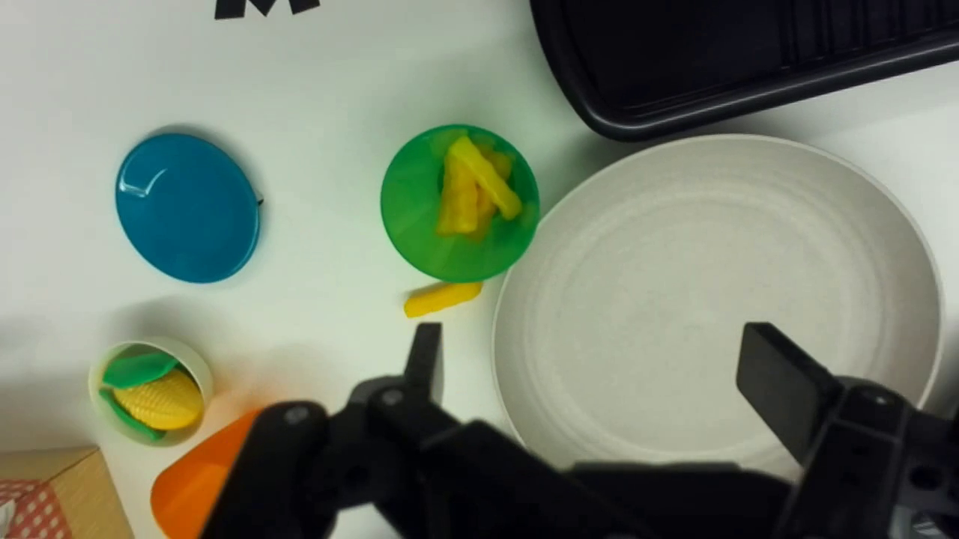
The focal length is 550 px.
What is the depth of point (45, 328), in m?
0.407
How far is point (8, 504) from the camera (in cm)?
36.0
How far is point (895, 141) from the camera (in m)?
0.310
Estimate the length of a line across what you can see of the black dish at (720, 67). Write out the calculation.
True size ~ 18.2 cm
Edges: (551, 70), (917, 70)
Size in pixels = 917 - 551 = 366 px
